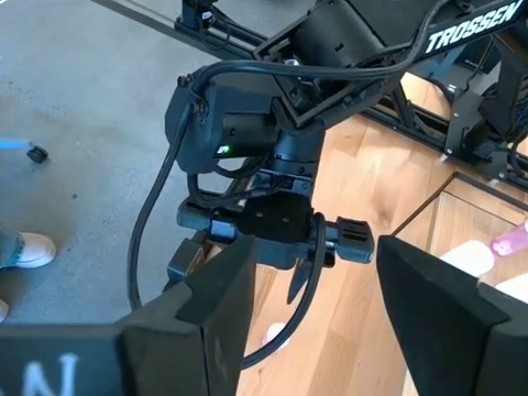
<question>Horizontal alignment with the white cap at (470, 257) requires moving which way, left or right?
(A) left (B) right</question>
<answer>B</answer>
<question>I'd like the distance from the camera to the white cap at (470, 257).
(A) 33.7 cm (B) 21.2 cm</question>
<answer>A</answer>
